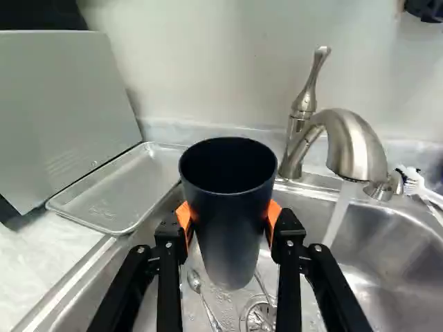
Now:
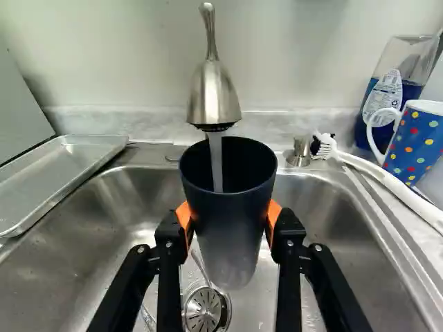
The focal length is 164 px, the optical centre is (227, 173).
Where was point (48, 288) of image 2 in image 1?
hidden
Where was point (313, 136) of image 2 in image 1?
[397, 169]
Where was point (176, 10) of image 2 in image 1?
[272, 42]
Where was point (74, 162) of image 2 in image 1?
[160, 167]
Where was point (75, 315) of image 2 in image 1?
[153, 304]
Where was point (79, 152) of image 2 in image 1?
[159, 158]
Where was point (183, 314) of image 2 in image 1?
[244, 325]
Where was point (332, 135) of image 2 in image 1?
[417, 171]
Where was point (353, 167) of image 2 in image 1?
[438, 207]
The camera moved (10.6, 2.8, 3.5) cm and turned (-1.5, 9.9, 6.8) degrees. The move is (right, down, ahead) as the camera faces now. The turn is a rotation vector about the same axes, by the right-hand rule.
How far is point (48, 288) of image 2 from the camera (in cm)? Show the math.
Match in image 1: hidden, so can't triangulate
Depth by eye ≈ 26.7 cm
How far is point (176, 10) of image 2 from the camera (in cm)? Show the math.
Match in image 1: (272, 42)
Lens distortion: too large to triangulate
Depth by eye ≈ 33.1 cm
